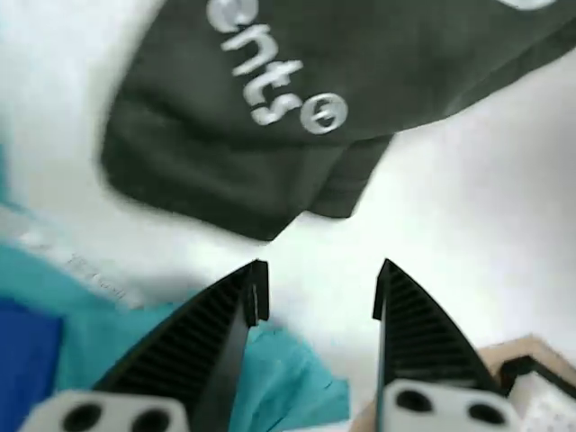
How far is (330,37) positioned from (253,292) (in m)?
0.090

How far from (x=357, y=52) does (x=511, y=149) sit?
7.4 centimetres

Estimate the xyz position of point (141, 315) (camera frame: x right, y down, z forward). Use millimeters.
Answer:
(-61, 47, 182)

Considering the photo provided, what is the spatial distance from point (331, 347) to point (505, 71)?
141 mm

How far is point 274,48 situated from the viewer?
143 millimetres

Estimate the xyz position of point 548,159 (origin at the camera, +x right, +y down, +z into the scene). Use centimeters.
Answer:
(10.8, -2.0, 16.4)

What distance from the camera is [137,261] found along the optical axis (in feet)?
0.583

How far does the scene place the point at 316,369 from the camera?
0.180 meters

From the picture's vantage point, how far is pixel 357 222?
0.173 m

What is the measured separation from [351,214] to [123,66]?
10.3cm

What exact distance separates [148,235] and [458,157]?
130 millimetres

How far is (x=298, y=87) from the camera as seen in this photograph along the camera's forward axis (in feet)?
0.487

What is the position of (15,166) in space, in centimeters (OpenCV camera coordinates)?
(-10.2, -1.7, 16.0)

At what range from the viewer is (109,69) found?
146 millimetres

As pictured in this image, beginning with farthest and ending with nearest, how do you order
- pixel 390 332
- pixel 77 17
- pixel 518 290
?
pixel 518 290 → pixel 77 17 → pixel 390 332

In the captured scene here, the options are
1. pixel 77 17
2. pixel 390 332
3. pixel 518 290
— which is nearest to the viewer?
pixel 390 332

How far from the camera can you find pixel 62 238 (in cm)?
17.2

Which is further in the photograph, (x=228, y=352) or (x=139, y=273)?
(x=139, y=273)

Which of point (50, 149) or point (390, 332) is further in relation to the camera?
point (50, 149)

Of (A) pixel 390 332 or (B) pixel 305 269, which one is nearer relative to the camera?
(A) pixel 390 332

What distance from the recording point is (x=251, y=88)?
149 mm

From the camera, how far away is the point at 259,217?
16.9 centimetres

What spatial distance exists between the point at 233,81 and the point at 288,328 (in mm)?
116
